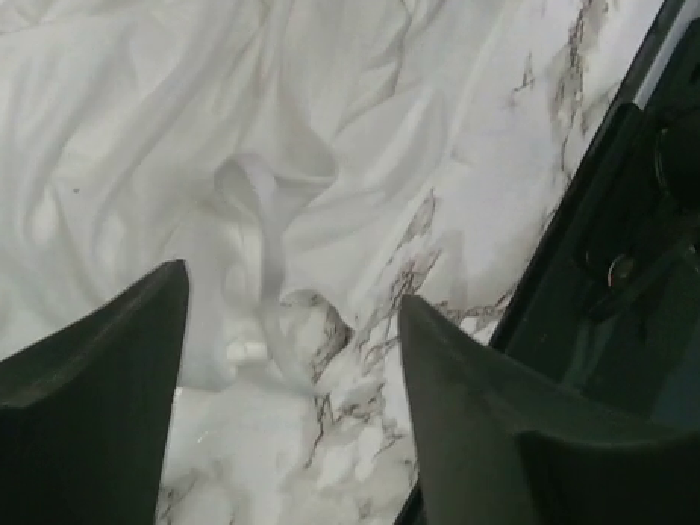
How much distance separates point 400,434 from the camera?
30.9 centimetres

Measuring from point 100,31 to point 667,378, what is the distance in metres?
0.385

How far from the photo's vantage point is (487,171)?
0.326 meters

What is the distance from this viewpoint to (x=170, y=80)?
8.82 inches

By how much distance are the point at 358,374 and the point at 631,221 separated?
0.649 ft

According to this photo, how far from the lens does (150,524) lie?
116mm

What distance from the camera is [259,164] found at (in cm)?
21.5

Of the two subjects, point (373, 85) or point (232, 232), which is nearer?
point (232, 232)

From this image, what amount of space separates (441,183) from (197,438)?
0.173m

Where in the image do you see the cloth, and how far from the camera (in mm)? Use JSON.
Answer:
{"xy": [131, 90], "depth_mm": 215}

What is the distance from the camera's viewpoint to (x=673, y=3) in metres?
0.390

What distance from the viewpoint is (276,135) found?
9.34 inches

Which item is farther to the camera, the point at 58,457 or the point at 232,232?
the point at 232,232

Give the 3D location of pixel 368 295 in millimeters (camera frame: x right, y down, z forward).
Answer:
(9, 16, 297)

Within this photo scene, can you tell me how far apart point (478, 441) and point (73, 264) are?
0.180 m

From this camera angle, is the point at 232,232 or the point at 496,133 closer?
the point at 232,232

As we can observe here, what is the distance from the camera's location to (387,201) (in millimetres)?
298

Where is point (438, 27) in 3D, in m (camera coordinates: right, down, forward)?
(0.046, -0.123, 0.308)
